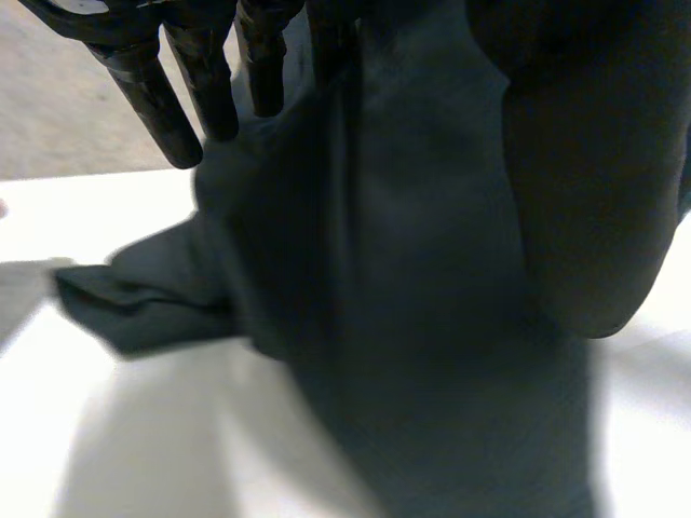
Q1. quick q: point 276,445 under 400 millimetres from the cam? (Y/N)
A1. Y.

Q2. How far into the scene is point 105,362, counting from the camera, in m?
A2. 0.228 metres.

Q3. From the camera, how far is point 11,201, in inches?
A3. 18.3 inches.

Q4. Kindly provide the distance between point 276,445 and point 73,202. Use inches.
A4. 16.6 inches.

